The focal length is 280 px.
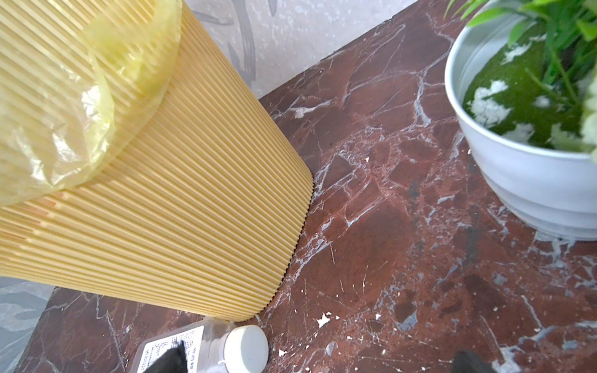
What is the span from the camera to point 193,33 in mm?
215

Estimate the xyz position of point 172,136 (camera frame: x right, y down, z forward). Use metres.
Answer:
(-0.084, -0.031, 0.198)

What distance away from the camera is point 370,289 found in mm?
241

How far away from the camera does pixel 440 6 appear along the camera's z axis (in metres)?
0.380

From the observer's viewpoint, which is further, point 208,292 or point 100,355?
point 100,355

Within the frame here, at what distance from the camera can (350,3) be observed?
44.2 cm

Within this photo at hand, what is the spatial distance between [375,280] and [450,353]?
0.074 meters

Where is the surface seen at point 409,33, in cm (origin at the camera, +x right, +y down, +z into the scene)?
(15.2, -19.4, 38.8)

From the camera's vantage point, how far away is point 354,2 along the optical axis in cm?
44.1

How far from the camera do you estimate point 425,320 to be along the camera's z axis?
0.205m

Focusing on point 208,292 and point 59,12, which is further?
point 208,292

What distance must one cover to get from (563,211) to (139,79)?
241 millimetres

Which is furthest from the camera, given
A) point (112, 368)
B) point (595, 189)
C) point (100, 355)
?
point (100, 355)

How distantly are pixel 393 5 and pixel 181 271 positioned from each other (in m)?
0.451

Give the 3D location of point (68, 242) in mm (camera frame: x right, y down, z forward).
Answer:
(-130, 30, 169)

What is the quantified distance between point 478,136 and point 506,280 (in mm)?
115

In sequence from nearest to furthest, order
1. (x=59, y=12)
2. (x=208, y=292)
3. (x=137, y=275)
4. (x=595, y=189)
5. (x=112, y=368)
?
(x=595, y=189)
(x=59, y=12)
(x=137, y=275)
(x=208, y=292)
(x=112, y=368)

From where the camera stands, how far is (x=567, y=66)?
0.141 meters

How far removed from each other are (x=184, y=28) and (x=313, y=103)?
0.253m

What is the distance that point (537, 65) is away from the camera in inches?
6.32

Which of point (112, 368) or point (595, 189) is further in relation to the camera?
point (112, 368)

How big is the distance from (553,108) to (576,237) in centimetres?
8.3

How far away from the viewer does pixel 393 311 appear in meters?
0.221
